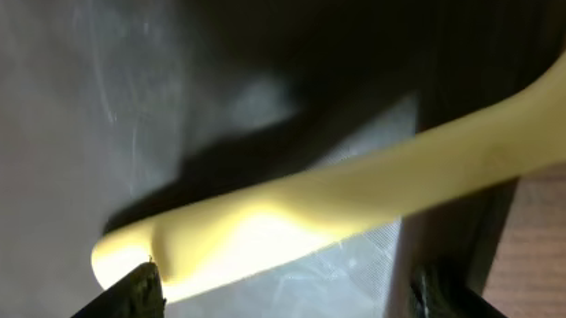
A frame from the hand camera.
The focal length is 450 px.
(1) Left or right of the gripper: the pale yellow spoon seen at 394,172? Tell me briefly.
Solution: Looks like right.
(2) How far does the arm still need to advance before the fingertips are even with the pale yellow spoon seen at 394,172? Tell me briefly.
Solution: 0.005 m.
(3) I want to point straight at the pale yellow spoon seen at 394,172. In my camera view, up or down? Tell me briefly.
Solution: Up, as the camera sees it.
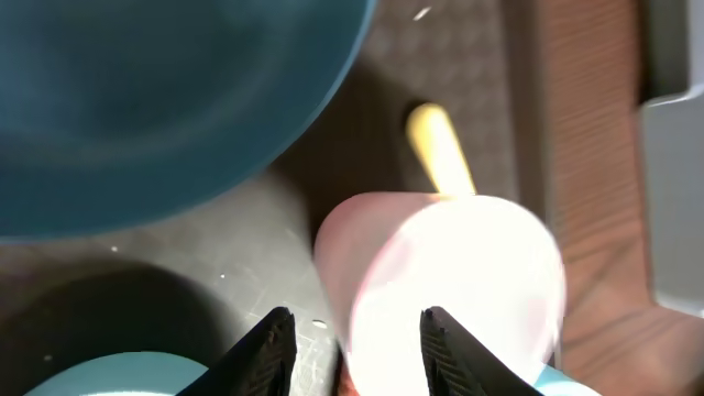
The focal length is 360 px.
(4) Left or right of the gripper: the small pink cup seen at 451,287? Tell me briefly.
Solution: Looks like right.
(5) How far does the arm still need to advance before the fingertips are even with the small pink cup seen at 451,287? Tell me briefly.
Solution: 0.016 m.
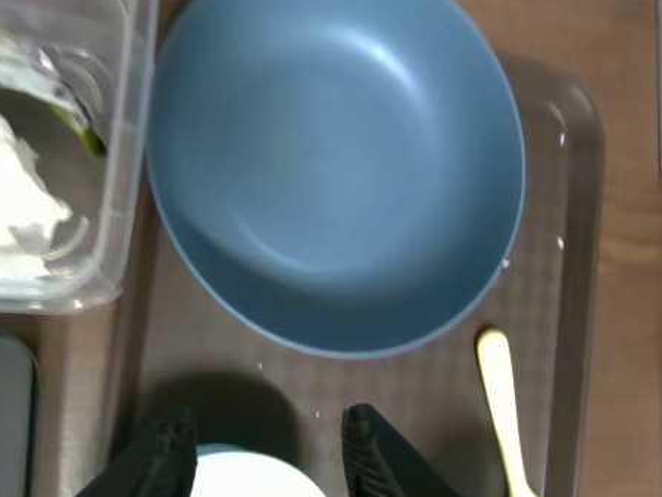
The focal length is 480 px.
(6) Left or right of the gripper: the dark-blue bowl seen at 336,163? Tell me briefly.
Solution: Looks like right.
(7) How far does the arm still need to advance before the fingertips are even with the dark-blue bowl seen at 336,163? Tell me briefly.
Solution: 0.206 m.
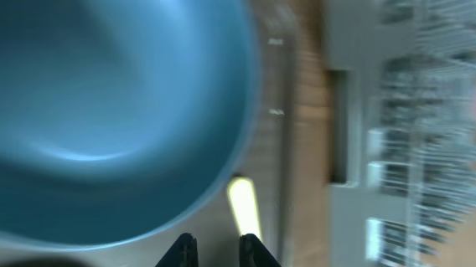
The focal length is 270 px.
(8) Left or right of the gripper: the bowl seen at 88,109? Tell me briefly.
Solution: Looks like left.
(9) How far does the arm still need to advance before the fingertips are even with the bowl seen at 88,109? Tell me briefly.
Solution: 0.102 m.
